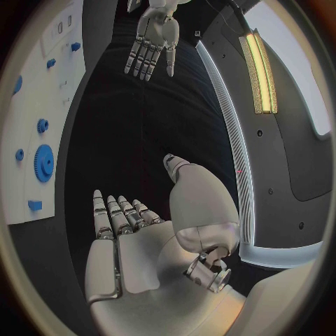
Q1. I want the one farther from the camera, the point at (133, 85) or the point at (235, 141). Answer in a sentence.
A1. Measured from the camera, the farther of the point at (133, 85) and the point at (235, 141) is the point at (235, 141).

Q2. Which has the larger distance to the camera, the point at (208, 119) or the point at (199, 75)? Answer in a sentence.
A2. Looking at the point at (208, 119) and the point at (199, 75), the one further back is the point at (199, 75).

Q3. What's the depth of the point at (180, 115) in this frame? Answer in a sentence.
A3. The camera's distance to the point at (180, 115) comes out to 32.2 inches.

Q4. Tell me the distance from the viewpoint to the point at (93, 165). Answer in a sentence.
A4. The range from the camera to the point at (93, 165) is 17.3 inches.

